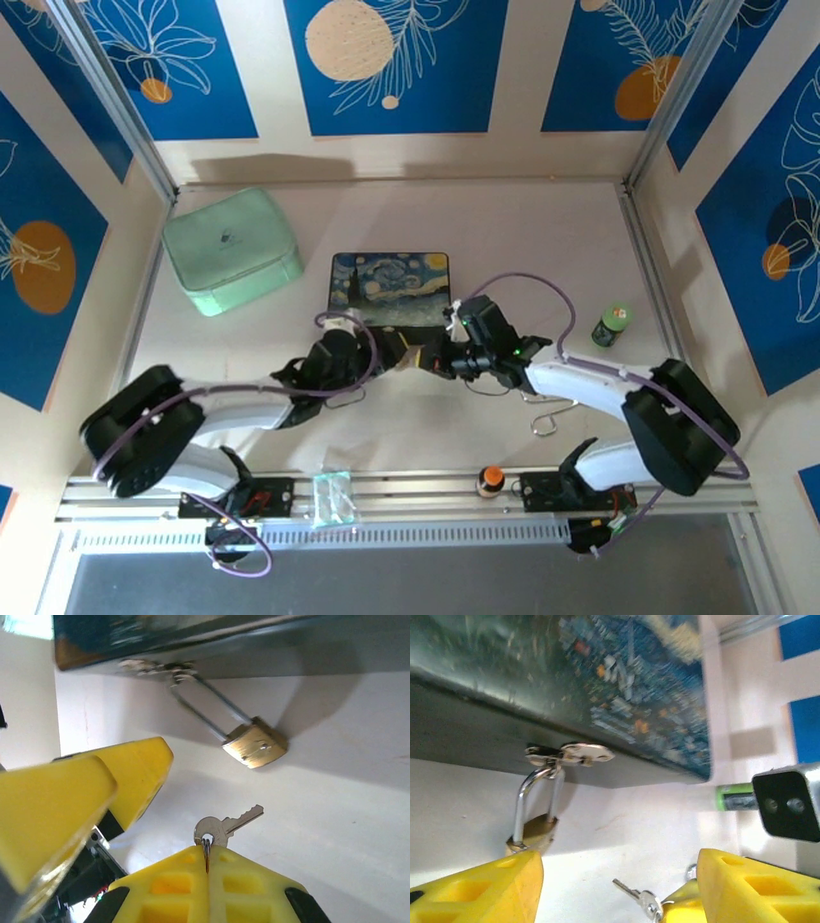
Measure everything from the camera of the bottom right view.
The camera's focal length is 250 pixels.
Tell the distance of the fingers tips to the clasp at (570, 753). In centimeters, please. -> 4.4 cm.
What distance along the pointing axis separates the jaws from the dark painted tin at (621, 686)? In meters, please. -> 0.038 m.
